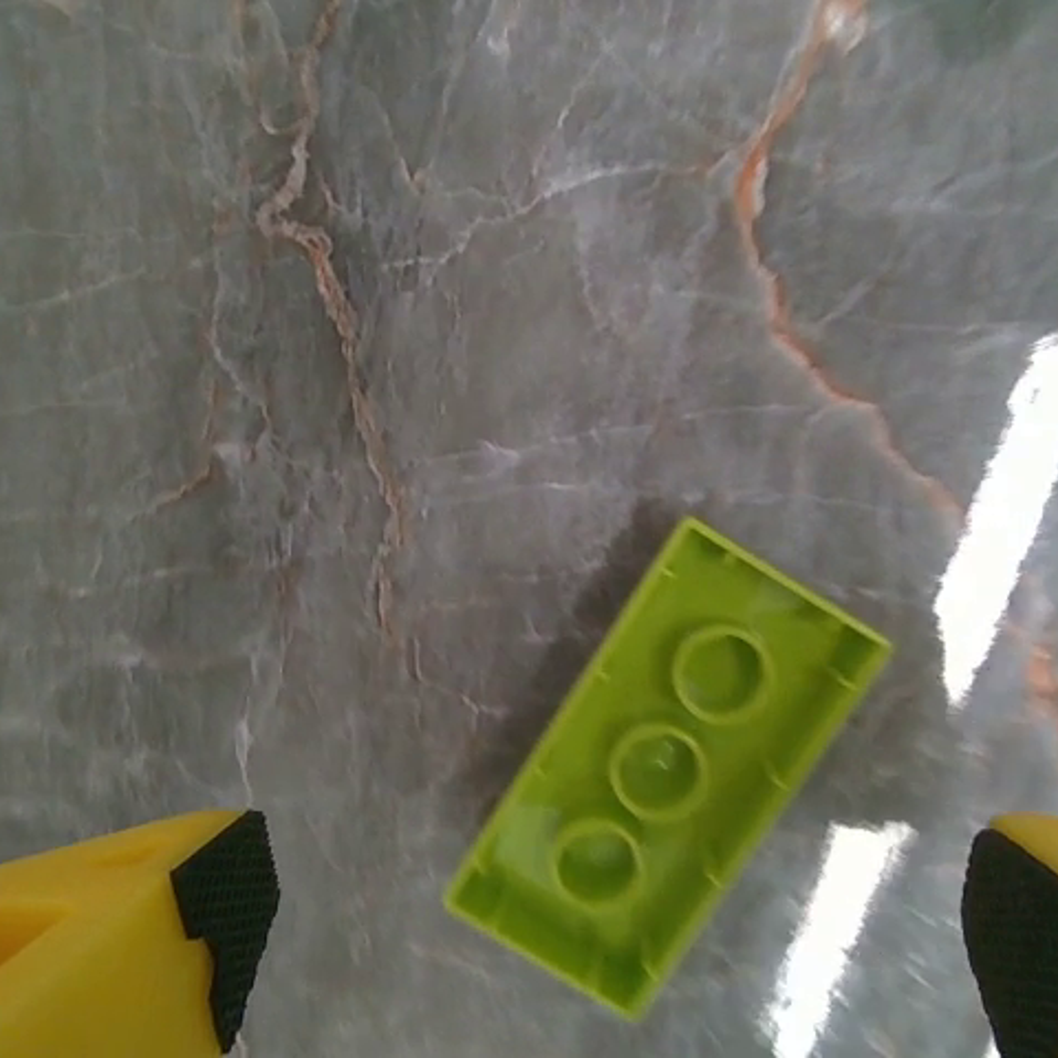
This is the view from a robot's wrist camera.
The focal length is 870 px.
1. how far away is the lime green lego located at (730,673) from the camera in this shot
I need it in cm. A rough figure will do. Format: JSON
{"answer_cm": 12}
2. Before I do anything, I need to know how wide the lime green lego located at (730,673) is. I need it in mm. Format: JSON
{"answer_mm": 31}
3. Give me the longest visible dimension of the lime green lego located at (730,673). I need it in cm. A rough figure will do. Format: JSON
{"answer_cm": 6}
